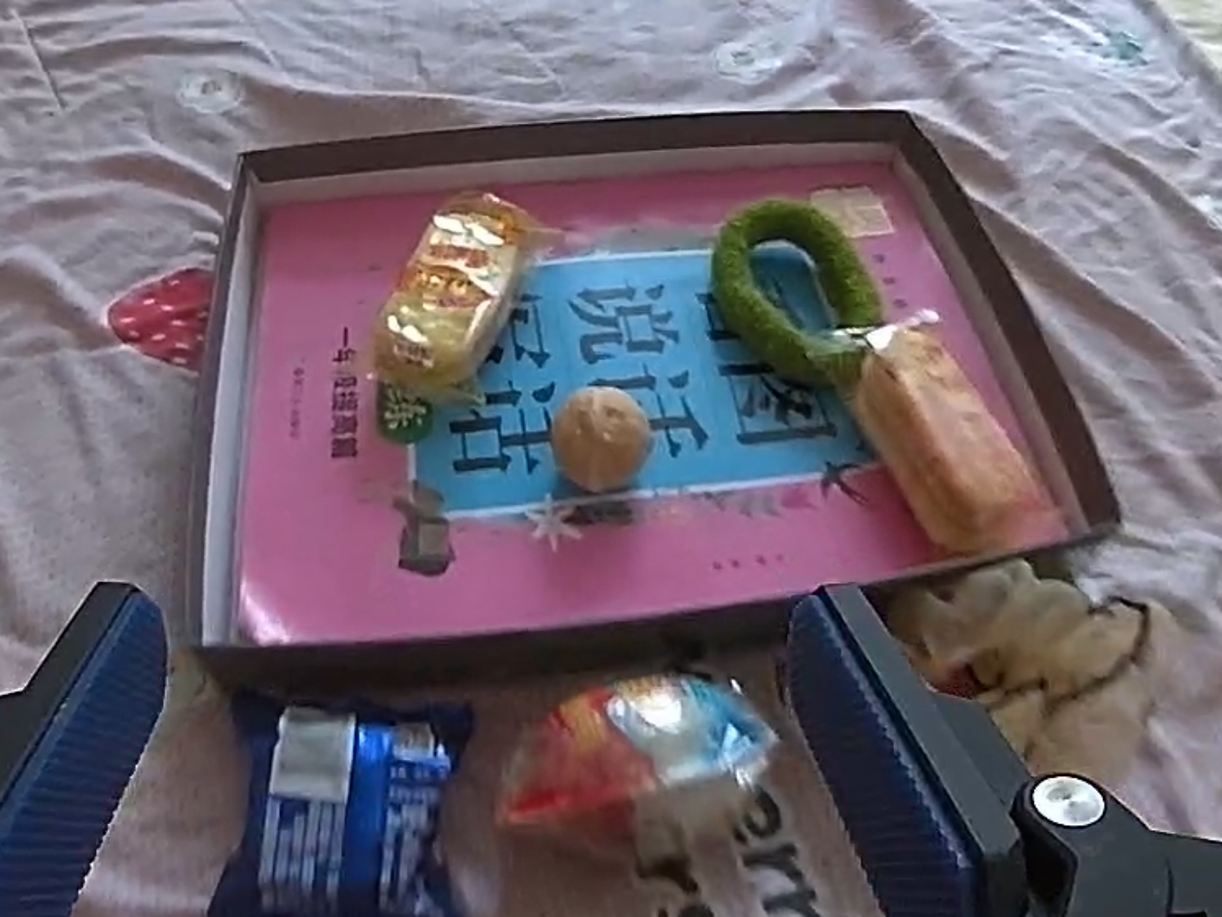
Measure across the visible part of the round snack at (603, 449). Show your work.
Real size ≈ 3.6 cm
Edge pixels: (586, 386), (614, 488)
Size in the image = √((614 − 586)² + (488 − 386)²) = 106 px
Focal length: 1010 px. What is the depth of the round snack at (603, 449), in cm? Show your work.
Depth = focal length × real size ÷ size in the image = 1010 × 3.6 ÷ 106 = 34.3 cm
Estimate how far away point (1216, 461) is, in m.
0.336
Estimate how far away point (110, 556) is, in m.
0.334
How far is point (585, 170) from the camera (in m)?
0.462
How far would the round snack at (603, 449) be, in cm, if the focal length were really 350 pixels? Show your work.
Depth = focal length × real size ÷ size in the image = 350 × 3.6 ÷ 106 = 11.9 cm
